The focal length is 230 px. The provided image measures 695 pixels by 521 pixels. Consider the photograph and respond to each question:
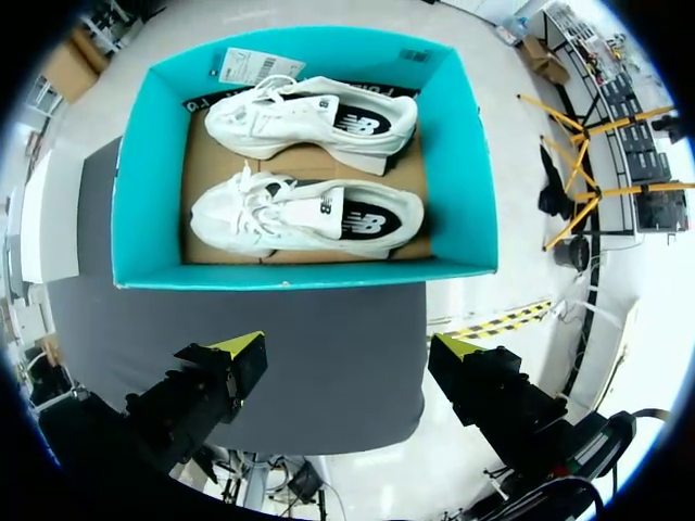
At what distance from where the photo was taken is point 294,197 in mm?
222

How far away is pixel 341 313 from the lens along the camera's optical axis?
33.5 cm

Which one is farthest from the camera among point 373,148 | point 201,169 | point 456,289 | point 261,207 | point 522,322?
point 522,322

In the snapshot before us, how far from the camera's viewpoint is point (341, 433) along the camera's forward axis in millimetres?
349

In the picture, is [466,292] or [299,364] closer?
[299,364]

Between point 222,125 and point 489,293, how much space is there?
4.847ft

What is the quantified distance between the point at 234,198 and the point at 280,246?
81mm

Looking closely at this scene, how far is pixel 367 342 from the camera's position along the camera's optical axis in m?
0.342

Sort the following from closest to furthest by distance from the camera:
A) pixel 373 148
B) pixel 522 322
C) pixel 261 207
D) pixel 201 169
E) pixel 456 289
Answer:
pixel 261 207 < pixel 373 148 < pixel 201 169 < pixel 456 289 < pixel 522 322

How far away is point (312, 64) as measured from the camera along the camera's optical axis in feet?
0.749

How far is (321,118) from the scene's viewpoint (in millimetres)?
221

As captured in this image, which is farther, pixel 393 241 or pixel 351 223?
pixel 351 223

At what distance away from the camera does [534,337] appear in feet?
4.283

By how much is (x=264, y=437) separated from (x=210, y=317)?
273mm

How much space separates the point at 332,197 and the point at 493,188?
162mm

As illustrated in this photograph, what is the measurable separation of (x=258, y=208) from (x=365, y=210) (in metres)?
0.129

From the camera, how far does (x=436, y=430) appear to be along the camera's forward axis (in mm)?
1253

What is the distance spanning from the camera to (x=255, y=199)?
228 mm

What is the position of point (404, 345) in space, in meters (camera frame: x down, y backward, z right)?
(0.146, -0.350, 0.090)

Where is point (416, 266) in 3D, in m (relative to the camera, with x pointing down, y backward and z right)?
(0.011, -0.249, 0.075)

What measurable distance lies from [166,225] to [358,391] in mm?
404

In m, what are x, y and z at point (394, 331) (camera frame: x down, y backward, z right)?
(0.119, -0.346, 0.072)

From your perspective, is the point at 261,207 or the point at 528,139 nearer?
the point at 261,207
